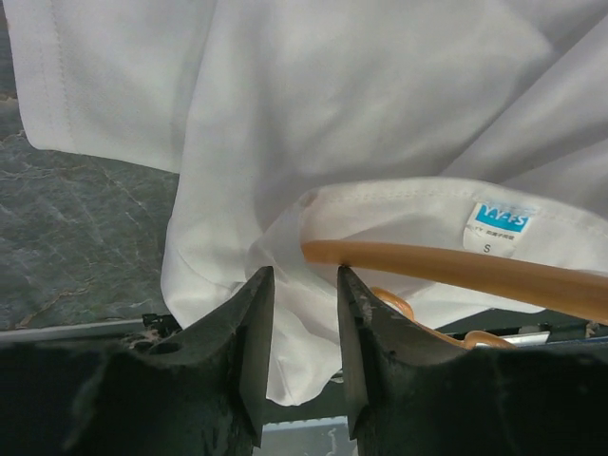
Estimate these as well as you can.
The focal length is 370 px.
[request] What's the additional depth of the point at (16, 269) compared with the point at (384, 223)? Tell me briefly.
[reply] by 3.9 cm
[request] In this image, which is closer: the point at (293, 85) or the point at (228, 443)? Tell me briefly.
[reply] the point at (228, 443)
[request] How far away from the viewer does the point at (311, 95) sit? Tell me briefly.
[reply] Close to 17.3 cm.
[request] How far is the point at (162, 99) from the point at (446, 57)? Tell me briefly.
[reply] Around 13.1 cm, point to point.
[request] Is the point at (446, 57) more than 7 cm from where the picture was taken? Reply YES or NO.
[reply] YES
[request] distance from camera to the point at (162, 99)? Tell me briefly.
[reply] Maybe 16.9 cm.
